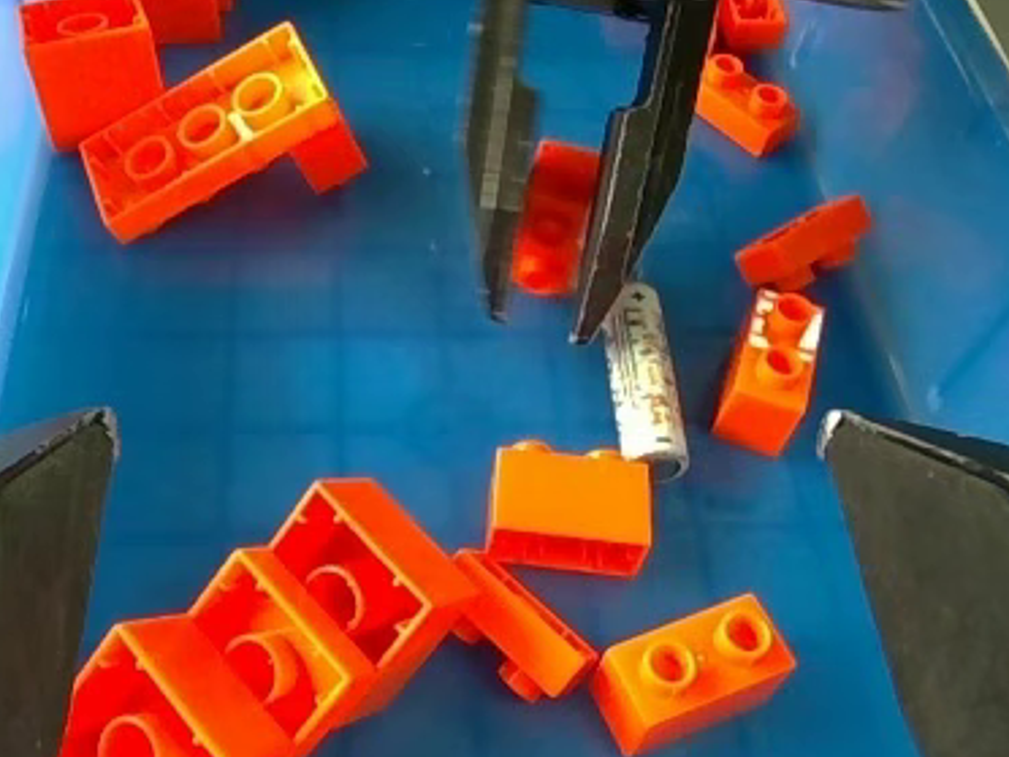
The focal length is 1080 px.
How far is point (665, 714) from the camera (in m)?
0.178
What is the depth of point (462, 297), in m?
0.248
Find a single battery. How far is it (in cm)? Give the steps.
Pixel: (644, 373)
Edge pixels: (608, 387), (675, 375)
Apparent size = √((675 - 608)² + (387 - 375)²) = 68 px
Real size ≈ 1.4 cm
Distance = focal length × real size / apparent size = 1080 × 1.4 / 68 = 22.2 cm
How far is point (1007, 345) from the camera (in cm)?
20.5
